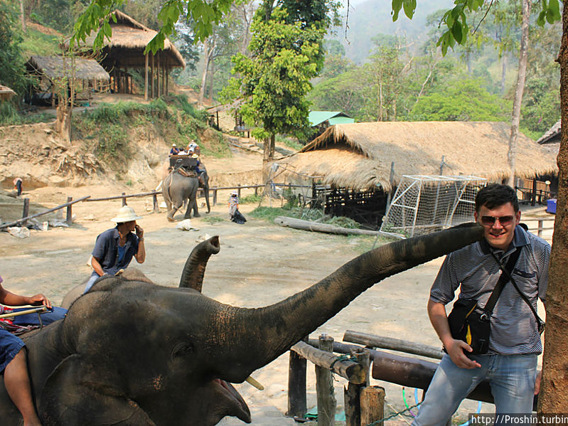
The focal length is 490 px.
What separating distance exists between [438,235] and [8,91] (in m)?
14.7

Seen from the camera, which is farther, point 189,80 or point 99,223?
point 189,80

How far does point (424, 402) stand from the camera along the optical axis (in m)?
2.89

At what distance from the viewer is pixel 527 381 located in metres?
2.70

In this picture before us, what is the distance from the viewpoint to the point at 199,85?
57.1 metres

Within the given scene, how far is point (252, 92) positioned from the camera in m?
22.3

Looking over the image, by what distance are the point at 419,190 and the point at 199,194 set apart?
1145cm

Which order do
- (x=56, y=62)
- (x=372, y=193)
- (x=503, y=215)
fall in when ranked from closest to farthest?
1. (x=503, y=215)
2. (x=372, y=193)
3. (x=56, y=62)

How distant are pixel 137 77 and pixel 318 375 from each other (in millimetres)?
35764

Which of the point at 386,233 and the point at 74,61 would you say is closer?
the point at 386,233

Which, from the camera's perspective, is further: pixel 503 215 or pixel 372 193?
pixel 372 193

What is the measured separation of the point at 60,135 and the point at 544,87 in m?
41.5

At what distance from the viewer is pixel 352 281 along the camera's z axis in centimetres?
188

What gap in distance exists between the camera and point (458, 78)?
57074mm

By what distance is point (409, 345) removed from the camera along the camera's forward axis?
4.95 meters

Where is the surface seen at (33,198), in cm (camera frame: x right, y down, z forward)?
(-1009, -57, 1971)

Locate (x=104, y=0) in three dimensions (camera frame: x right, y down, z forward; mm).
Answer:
(-1570, -1855, 4279)

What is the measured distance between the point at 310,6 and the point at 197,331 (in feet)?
75.7

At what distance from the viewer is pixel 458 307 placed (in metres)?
2.77

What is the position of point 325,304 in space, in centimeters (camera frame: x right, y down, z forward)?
(16, 35, 190)

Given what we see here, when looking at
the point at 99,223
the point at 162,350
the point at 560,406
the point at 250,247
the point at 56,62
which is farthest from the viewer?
the point at 56,62

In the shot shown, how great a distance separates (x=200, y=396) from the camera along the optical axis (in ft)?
6.80

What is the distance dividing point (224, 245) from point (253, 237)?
1.43m
